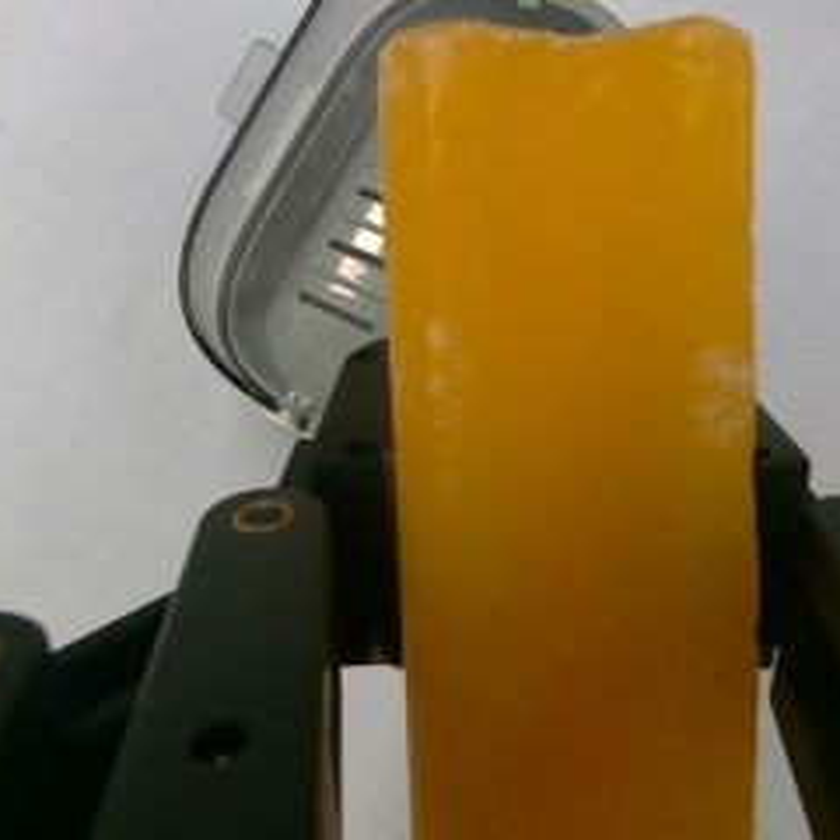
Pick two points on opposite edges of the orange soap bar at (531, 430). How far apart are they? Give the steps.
Real size ≈ 3.5 cm
Edges: (397, 432), (754, 428)
Size in pixels = √((754 − 397)² + (432 − 428)²) = 357 px
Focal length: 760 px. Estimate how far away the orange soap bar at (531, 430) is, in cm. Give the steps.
Distance = focal length × real size ÷ size in pixels = 760 × 3.5 ÷ 357 = 7.5 cm
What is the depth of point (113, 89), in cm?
24.7
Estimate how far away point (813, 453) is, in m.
0.216
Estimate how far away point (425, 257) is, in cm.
7.2
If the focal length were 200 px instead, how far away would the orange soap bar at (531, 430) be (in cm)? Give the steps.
Distance = focal length × real size ÷ size in pixels = 200 × 3.5 ÷ 357 = 2.0 cm
